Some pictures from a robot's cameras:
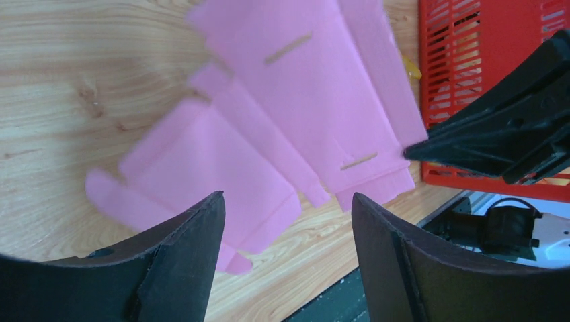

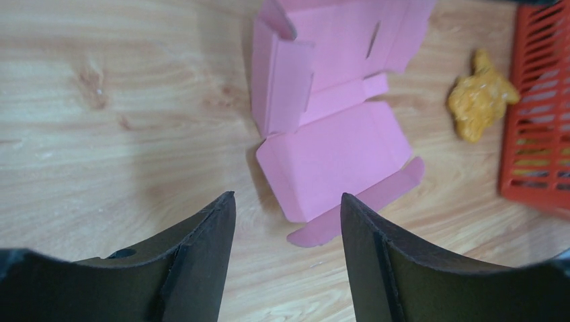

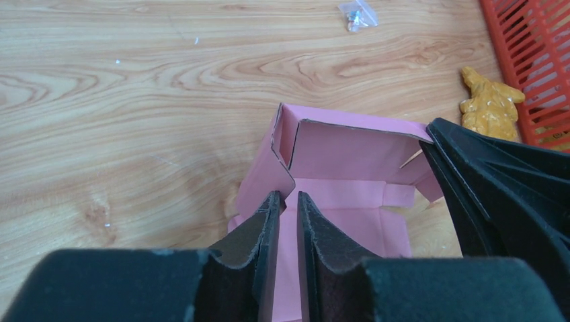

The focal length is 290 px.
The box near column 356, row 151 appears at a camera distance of 20 cm.
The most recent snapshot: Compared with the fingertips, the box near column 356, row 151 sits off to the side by 5 cm right.
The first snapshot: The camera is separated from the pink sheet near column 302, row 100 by 21 cm.
